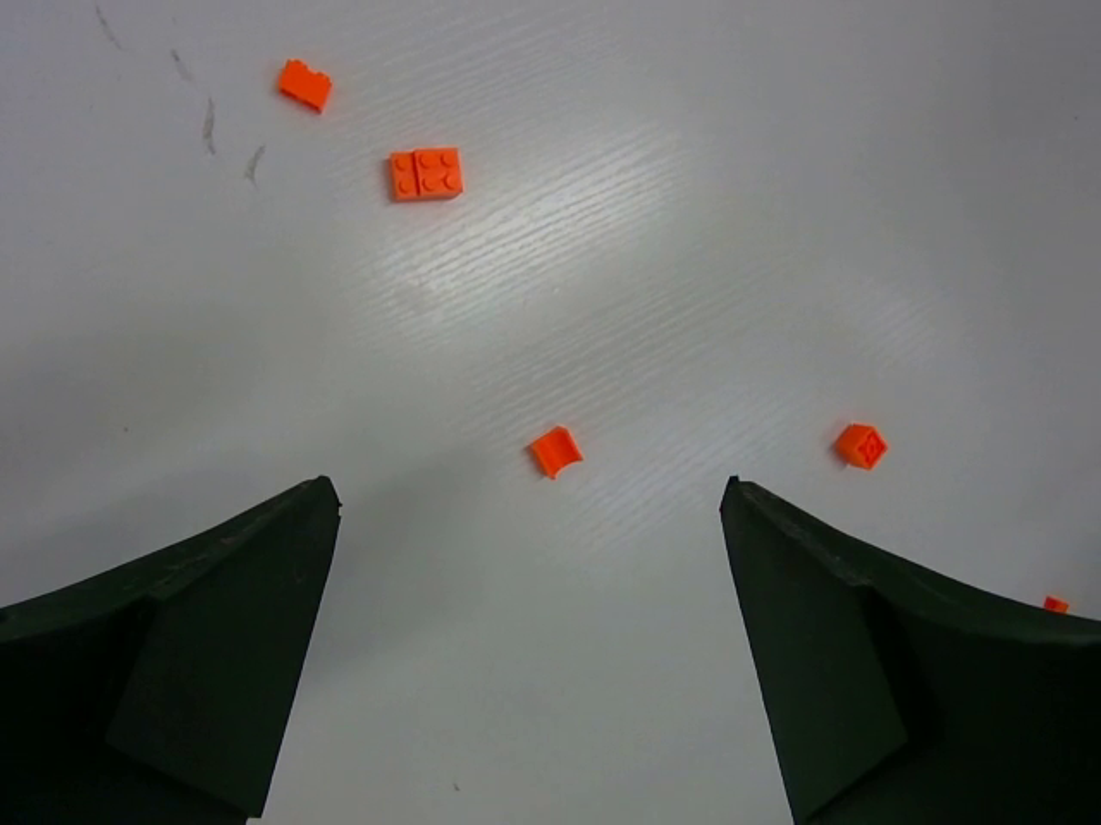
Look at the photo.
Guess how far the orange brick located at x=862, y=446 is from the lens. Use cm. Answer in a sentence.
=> Along the camera's viewing axis, the orange brick located at x=862, y=446 is 32.8 centimeters out.
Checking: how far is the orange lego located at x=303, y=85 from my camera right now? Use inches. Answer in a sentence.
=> The distance between the lens and the orange lego located at x=303, y=85 is 9.0 inches.
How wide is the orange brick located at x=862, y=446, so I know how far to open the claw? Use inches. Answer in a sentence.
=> The span of the orange brick located at x=862, y=446 from edge to edge is 0.8 inches.
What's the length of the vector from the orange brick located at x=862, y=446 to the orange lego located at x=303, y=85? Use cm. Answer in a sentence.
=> The orange brick located at x=862, y=446 and the orange lego located at x=303, y=85 sit about 28.7 centimeters from each other.
